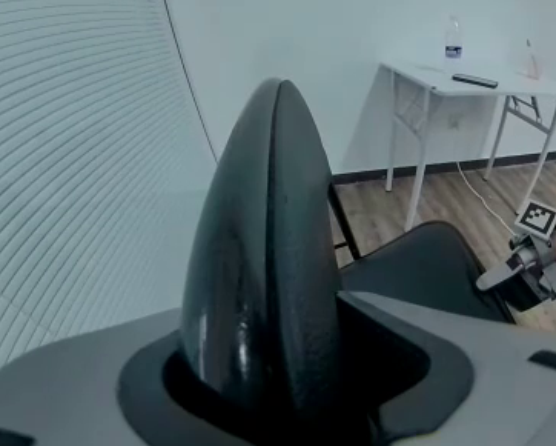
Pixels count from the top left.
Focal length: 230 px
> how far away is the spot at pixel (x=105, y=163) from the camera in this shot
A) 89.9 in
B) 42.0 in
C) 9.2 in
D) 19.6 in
D
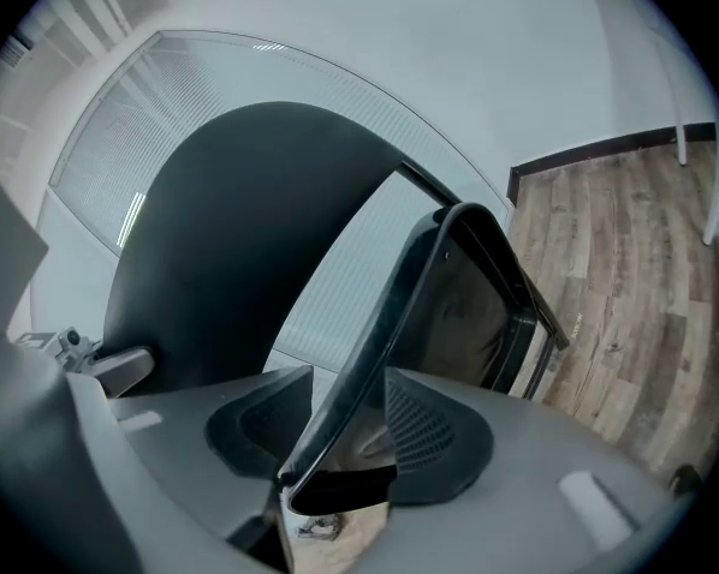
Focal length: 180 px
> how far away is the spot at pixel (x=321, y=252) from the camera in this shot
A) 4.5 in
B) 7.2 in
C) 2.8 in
B
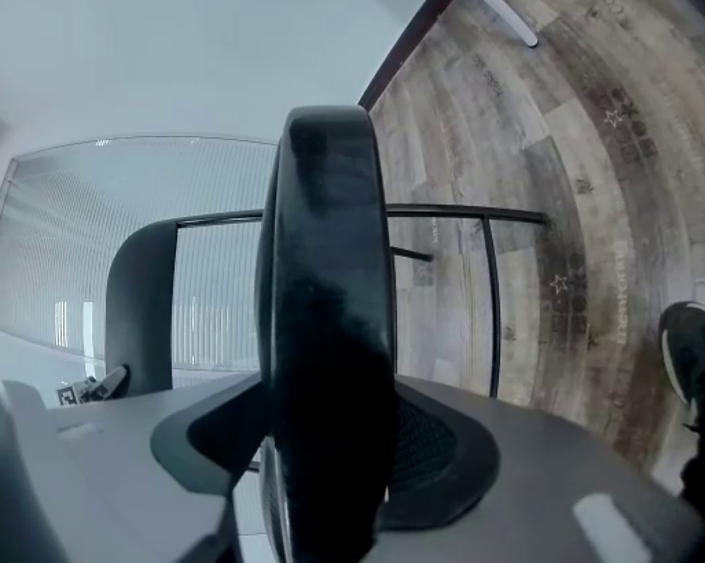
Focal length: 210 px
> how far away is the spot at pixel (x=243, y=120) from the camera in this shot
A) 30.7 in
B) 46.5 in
A
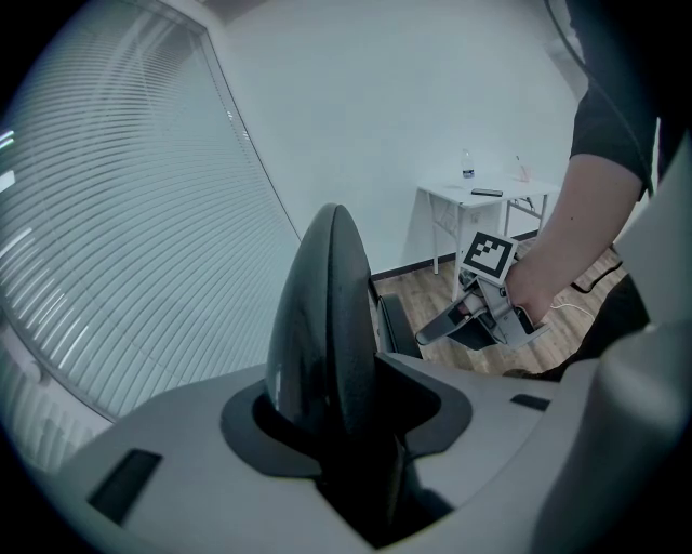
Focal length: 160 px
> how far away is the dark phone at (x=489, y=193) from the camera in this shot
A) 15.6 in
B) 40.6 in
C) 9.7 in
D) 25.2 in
D
